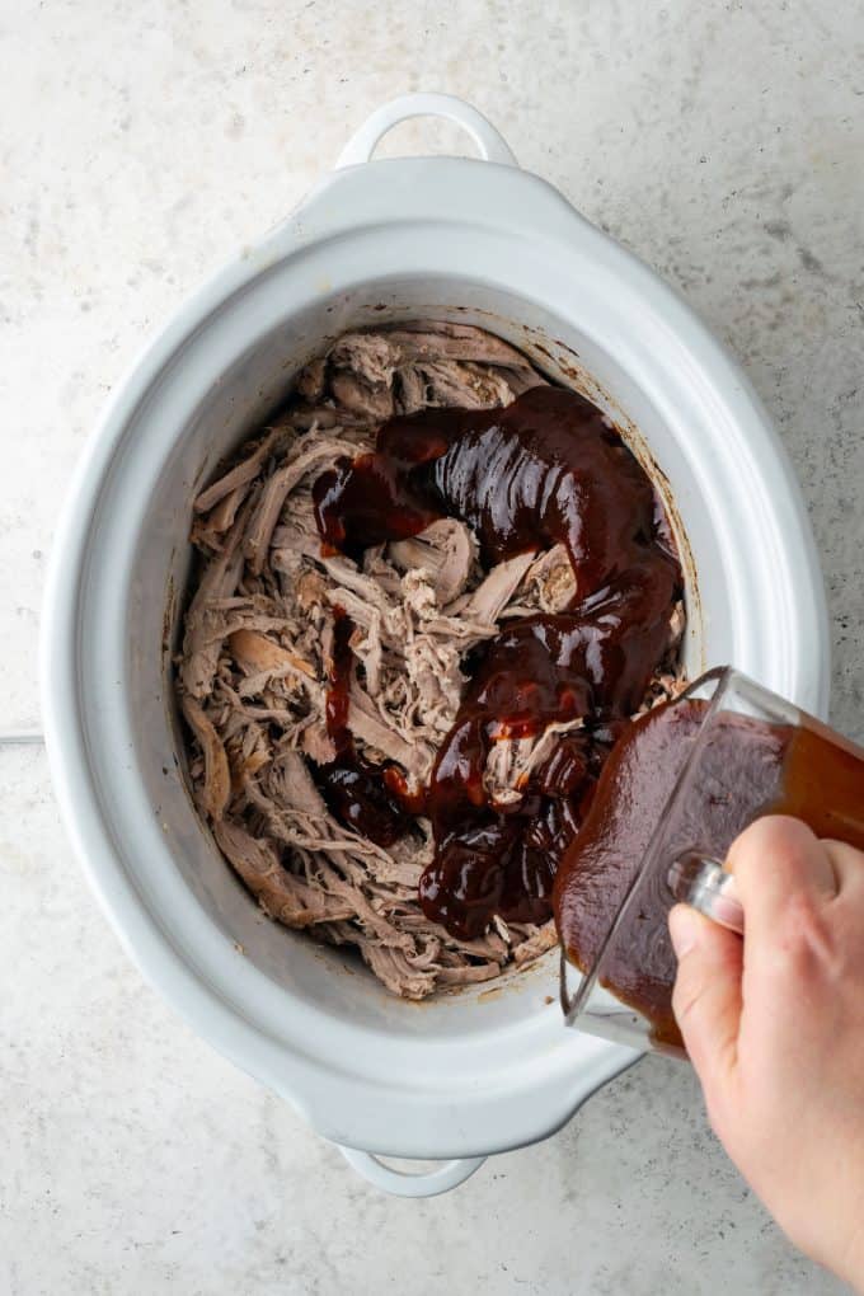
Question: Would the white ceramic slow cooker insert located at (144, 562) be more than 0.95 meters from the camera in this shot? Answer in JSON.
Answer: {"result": false}

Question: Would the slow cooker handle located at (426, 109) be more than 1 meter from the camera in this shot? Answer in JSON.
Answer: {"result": false}

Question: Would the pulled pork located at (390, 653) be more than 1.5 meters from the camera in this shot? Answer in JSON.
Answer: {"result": false}

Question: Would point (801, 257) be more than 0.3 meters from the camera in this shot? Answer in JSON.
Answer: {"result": true}

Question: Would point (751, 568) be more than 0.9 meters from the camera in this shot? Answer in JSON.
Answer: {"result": false}

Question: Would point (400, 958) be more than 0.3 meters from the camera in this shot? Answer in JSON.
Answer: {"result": true}

